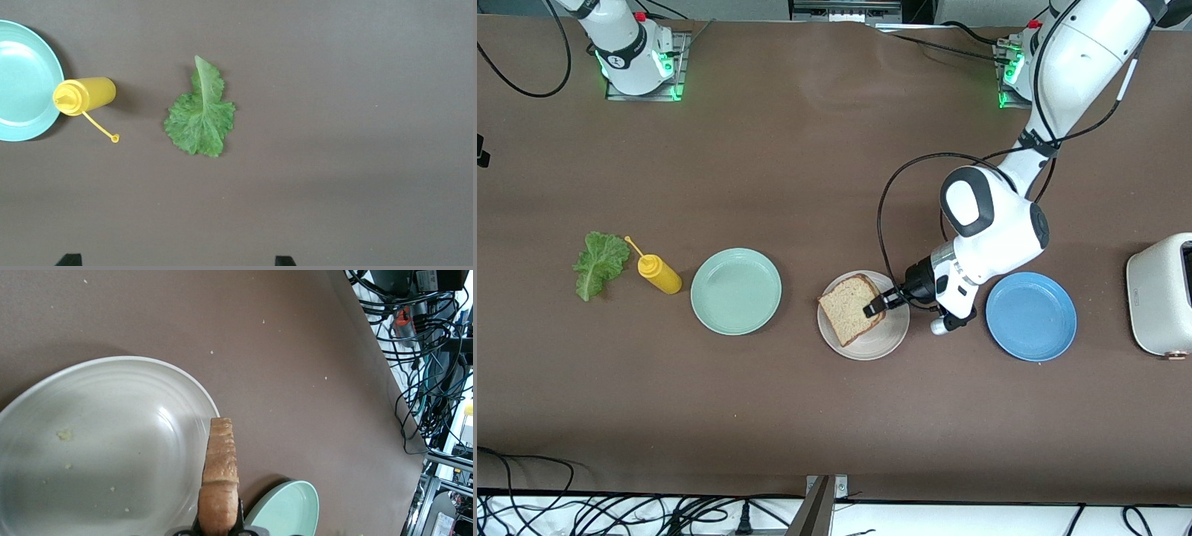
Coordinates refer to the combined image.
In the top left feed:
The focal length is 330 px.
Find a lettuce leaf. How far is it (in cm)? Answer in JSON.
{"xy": [201, 115], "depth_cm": 55.8}
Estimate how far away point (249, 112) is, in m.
0.57
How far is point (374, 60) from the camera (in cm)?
54.9
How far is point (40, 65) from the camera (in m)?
0.55
